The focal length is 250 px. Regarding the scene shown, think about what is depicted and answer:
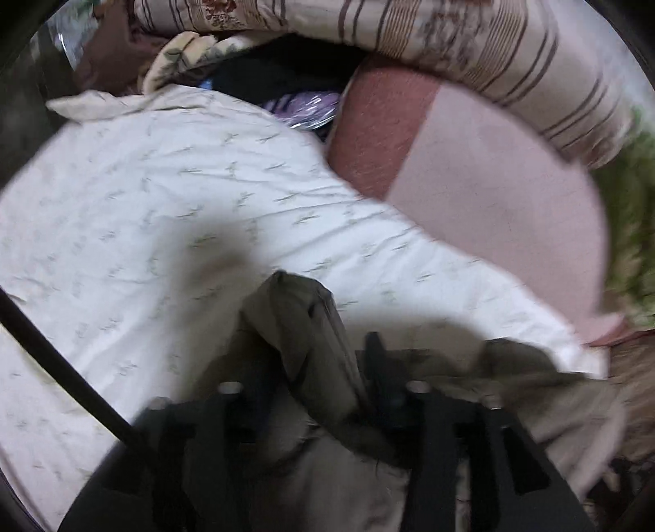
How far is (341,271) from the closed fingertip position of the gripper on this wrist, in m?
0.128

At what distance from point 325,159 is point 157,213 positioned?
22.6 centimetres

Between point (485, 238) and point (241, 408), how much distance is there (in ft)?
1.136

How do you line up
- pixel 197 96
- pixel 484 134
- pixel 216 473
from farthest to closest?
pixel 197 96 > pixel 484 134 > pixel 216 473

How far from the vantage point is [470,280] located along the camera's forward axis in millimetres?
301

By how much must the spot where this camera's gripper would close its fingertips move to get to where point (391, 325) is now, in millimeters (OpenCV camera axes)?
(65, 16, 111)

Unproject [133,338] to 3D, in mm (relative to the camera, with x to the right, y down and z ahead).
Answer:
(-169, 56, 167)

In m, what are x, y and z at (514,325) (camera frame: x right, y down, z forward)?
(0.274, 0.075, 0.287)

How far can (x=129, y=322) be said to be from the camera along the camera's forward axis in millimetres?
171

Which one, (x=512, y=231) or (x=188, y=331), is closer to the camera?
(x=188, y=331)

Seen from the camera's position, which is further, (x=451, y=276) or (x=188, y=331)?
(x=451, y=276)

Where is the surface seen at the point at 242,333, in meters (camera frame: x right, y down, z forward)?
(-0.070, 0.050, 0.199)

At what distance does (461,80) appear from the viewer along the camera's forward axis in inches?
7.54

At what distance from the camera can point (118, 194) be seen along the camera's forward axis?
0.209 m

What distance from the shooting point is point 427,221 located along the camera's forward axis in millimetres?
311

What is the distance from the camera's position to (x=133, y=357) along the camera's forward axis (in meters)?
0.161

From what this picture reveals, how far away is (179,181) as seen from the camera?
23.1 centimetres

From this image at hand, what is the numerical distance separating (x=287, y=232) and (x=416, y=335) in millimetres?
168

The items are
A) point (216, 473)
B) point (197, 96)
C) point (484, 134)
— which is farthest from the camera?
point (197, 96)

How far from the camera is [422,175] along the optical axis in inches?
10.67

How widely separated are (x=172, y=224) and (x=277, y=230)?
0.110 meters

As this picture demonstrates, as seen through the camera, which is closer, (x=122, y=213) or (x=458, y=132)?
(x=122, y=213)

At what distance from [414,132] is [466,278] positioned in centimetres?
19.8

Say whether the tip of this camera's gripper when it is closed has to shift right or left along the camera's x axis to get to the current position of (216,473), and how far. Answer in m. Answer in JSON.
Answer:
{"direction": "left", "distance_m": 0.026}

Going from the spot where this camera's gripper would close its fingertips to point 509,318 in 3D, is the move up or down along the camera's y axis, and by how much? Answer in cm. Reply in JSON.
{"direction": "down", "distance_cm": 2.9}

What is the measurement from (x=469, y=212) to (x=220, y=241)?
293 millimetres

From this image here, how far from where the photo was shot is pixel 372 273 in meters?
0.261
